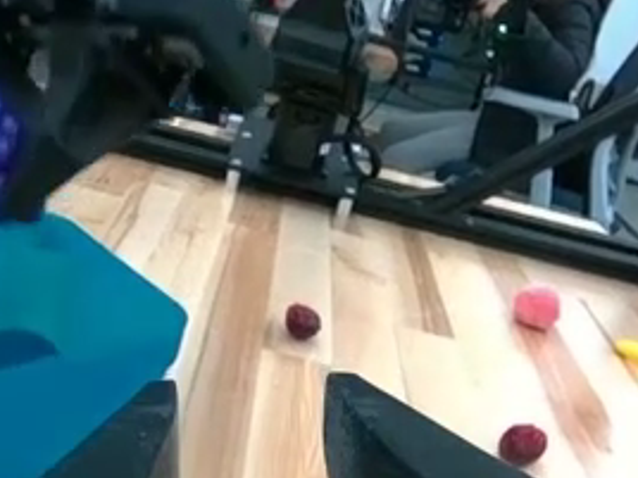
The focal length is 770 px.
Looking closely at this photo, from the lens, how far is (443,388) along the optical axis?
0.498m

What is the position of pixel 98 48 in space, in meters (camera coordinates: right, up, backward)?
(-0.082, 0.071, -0.281)

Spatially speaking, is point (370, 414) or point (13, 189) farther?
point (13, 189)

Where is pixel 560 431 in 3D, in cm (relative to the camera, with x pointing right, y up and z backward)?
(14.2, -11.7, -49.1)

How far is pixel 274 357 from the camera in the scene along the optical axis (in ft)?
1.539

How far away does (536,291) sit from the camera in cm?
63.5

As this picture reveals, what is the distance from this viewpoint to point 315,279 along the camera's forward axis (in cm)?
59.8

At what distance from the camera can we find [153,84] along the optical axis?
29.5 centimetres

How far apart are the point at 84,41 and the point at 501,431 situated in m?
0.326

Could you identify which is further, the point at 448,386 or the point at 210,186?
the point at 210,186

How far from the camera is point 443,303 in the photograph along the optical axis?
2.054ft

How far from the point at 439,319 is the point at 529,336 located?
2.87 inches

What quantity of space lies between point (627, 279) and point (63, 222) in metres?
0.598

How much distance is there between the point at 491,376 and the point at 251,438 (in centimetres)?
20.5

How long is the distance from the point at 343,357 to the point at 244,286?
9.7 centimetres

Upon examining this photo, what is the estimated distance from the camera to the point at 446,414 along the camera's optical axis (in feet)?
1.534

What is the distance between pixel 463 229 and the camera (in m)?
0.786

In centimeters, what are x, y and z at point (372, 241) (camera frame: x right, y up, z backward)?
(4.4, -0.3, -70.8)

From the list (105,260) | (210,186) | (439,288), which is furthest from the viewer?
(210,186)

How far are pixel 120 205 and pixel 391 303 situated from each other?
230 millimetres

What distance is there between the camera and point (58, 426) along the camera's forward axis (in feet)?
0.982

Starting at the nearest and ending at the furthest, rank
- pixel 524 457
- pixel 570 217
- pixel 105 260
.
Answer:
pixel 105 260 → pixel 524 457 → pixel 570 217

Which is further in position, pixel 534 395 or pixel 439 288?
pixel 439 288
